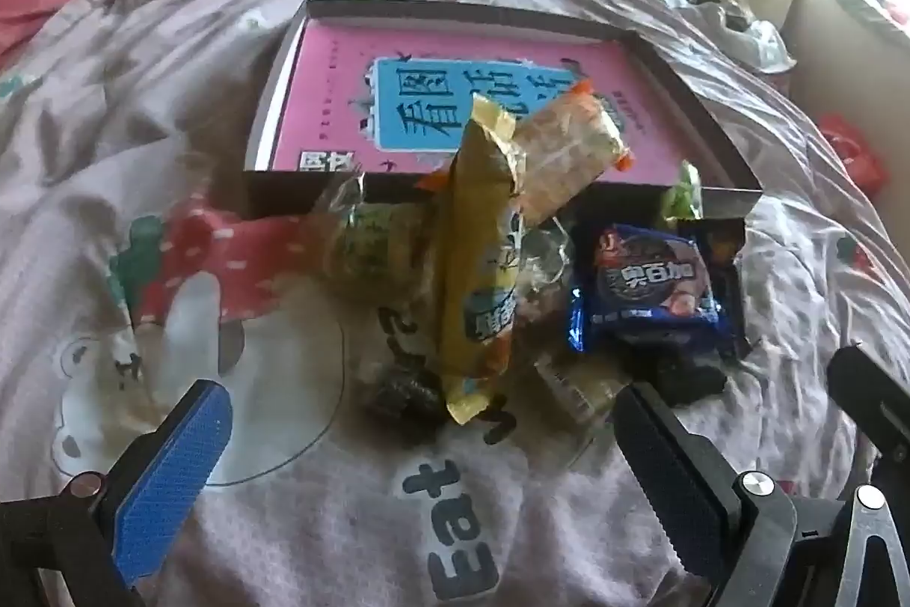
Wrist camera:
the yellow snack @ [481, 211] width, estimated - 27 mm
sensor-to-yellow snack @ [481, 211] distance - 154 mm
the yellow snack @ [481, 211] long side - 115 mm
